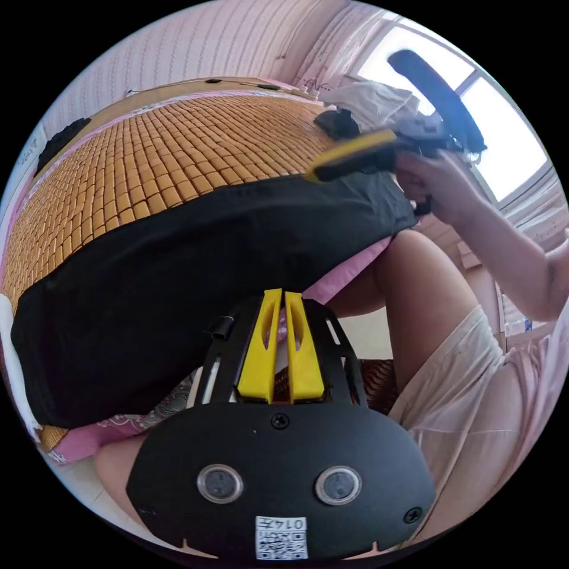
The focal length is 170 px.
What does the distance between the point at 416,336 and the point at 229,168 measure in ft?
1.408

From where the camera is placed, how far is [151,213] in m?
0.173

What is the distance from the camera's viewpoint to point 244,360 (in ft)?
0.237

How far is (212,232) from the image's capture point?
0.176 m

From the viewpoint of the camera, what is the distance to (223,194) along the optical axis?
205mm

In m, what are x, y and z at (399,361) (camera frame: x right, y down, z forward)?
(0.196, 0.125, 0.237)

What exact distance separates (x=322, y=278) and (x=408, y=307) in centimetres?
17.1

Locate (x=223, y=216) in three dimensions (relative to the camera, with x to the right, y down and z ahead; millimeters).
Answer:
(-79, -92, 187)

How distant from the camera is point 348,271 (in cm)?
28.4

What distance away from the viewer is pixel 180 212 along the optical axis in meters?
0.176

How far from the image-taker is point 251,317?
0.093m

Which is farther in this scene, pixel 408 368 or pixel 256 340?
pixel 408 368

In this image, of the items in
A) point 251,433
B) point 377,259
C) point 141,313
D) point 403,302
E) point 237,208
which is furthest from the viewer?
point 377,259

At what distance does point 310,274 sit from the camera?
0.217 meters

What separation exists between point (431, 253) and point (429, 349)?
7.59 inches

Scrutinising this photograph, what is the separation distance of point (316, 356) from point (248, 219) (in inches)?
7.20

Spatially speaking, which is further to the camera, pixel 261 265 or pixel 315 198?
pixel 315 198

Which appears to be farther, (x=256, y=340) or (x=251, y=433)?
(x=256, y=340)

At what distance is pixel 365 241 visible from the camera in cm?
28.4

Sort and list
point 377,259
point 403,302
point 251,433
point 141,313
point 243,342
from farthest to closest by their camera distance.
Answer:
1. point 377,259
2. point 403,302
3. point 141,313
4. point 243,342
5. point 251,433

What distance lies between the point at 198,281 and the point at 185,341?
6.4 cm

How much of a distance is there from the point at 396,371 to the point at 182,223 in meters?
0.399

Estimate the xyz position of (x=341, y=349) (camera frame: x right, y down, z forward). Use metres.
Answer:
(0.027, 0.030, 0.078)
